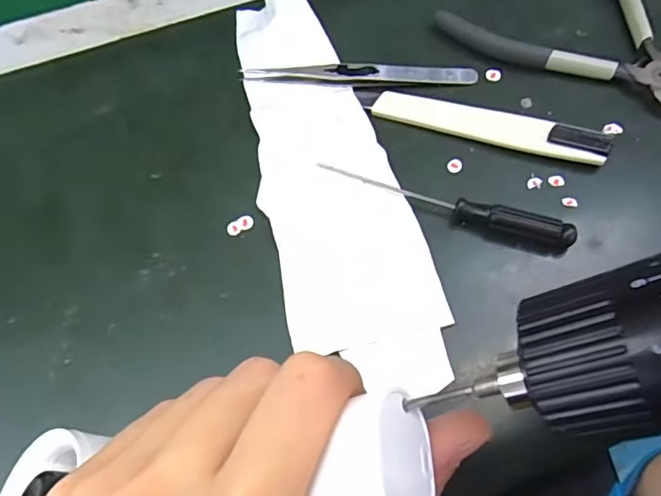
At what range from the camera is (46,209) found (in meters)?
0.294

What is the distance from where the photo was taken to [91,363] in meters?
0.256

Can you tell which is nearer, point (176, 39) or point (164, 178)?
point (164, 178)

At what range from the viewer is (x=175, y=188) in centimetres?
29.3

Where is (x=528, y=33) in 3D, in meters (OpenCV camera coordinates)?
(0.117, -0.126, 0.308)

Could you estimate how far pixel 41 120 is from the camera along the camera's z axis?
0.319 m

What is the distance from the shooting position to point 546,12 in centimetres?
31.5

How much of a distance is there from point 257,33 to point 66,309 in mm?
184

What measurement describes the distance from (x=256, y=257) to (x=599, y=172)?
186 millimetres

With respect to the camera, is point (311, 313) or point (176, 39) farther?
point (176, 39)

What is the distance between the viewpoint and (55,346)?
0.263 meters

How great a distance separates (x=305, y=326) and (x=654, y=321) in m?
0.182

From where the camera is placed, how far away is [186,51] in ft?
1.054

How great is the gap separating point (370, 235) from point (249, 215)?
0.064m

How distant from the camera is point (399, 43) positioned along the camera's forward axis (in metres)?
0.315

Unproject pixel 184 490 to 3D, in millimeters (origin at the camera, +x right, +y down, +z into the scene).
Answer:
(-33, 55, 119)

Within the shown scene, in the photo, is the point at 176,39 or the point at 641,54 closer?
the point at 641,54

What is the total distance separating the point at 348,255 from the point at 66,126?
179 mm

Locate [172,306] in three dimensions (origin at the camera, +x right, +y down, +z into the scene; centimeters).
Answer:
(-7.7, 2.9, 26.6)

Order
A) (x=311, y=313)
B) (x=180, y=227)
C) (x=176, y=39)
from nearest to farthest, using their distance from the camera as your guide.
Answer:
(x=311, y=313) → (x=180, y=227) → (x=176, y=39)

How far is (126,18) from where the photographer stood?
342mm

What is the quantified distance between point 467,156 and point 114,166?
0.629 ft

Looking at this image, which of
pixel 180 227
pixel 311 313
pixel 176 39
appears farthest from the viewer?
pixel 176 39
